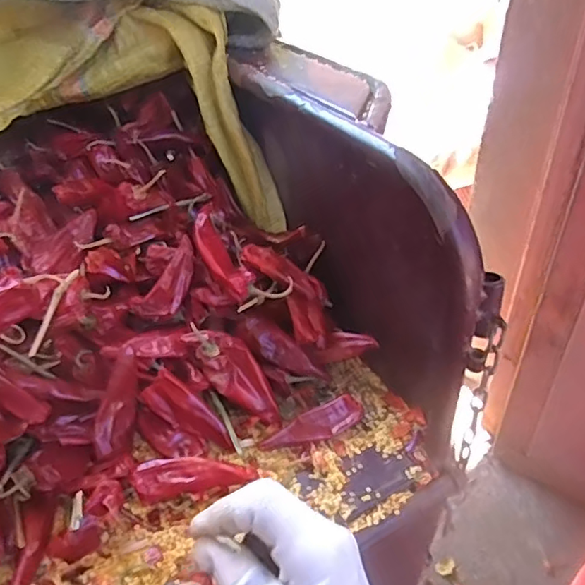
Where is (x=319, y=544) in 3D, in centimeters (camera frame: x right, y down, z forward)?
(1.4, 12.8, 28.6)

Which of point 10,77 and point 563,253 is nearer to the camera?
point 10,77

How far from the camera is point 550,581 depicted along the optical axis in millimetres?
805

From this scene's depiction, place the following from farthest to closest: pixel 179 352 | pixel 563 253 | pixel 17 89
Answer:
pixel 563 253
pixel 17 89
pixel 179 352

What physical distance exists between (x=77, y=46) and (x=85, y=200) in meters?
0.146

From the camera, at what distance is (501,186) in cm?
81.1

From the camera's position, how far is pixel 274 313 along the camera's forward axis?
19.60 inches

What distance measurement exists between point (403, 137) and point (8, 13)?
29.22 inches

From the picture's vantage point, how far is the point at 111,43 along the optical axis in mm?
544

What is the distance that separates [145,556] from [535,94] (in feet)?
2.194

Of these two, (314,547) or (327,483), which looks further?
(327,483)

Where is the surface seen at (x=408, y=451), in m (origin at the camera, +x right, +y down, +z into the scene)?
(0.090, 0.125, 0.439)

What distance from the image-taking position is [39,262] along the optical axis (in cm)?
45.8

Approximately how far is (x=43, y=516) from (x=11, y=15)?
0.470 m

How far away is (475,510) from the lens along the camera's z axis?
900 mm

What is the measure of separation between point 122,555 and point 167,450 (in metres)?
0.081

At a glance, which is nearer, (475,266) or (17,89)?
(475,266)

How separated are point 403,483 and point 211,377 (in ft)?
0.553

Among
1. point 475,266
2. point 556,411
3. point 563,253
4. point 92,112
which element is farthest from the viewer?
point 556,411

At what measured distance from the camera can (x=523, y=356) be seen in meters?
0.816

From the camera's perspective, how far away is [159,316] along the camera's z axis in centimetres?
46.9

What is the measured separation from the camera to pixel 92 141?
1.892 feet

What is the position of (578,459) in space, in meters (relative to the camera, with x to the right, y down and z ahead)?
(0.420, 0.246, 0.825)
